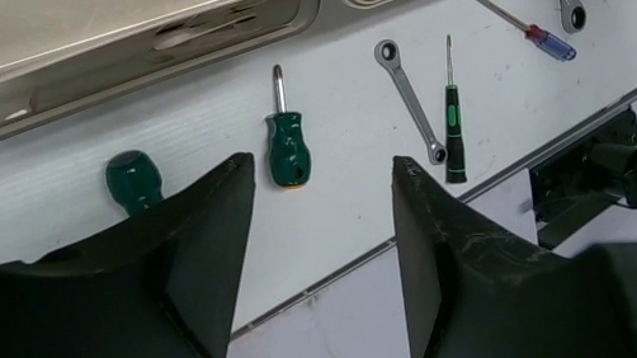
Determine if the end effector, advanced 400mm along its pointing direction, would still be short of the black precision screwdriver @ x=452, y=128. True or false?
false
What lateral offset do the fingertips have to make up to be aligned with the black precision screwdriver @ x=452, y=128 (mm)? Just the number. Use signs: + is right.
116
